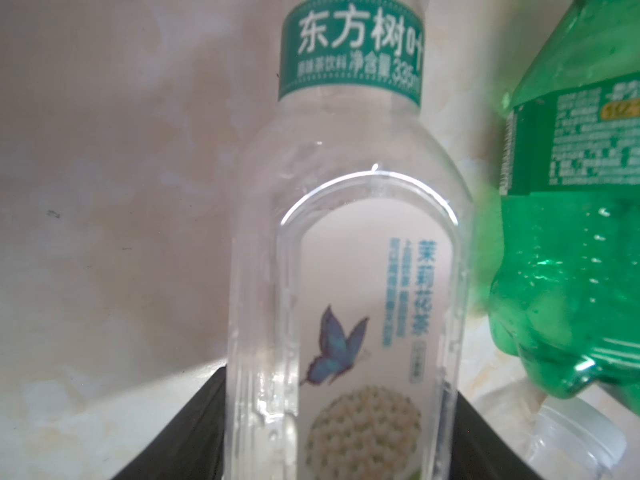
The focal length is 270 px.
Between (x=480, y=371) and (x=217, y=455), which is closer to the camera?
(x=217, y=455)

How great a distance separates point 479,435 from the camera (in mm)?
64

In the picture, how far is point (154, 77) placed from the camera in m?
0.087

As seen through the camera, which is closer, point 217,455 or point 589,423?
point 217,455

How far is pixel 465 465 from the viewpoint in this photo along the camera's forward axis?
0.212ft

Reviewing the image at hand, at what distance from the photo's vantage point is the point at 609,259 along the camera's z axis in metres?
0.082

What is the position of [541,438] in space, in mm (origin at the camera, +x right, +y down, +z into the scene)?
(130, 108, 159)

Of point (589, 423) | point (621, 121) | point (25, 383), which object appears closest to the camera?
point (621, 121)

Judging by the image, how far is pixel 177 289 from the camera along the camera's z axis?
10.3 cm

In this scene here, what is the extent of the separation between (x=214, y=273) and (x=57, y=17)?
8.7cm

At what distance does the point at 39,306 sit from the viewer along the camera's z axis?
9.4 cm

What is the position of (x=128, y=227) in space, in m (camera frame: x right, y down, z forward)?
(-0.067, -0.004, 0.095)

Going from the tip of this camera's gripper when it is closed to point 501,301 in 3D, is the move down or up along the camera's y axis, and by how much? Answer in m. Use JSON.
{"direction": "up", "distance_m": 0.023}

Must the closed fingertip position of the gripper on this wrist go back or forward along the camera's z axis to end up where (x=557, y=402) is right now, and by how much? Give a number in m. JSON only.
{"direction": "forward", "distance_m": 0.053}

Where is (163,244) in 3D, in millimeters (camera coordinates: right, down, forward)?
(-57, 1, 98)

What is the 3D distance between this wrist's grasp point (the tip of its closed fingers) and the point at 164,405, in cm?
6.6

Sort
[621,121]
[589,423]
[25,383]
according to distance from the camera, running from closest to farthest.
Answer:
[621,121], [25,383], [589,423]

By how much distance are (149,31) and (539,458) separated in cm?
28.5

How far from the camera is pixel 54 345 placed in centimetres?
9.7

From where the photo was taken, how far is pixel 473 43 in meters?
0.108

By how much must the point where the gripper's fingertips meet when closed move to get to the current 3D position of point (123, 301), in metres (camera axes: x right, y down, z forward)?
(-0.072, -0.026, 0.003)

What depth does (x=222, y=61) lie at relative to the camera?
0.296 feet

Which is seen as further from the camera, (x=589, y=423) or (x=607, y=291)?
(x=589, y=423)

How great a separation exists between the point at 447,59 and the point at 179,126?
10.7 cm

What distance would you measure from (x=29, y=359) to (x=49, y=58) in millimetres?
94

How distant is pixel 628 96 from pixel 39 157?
17.7cm
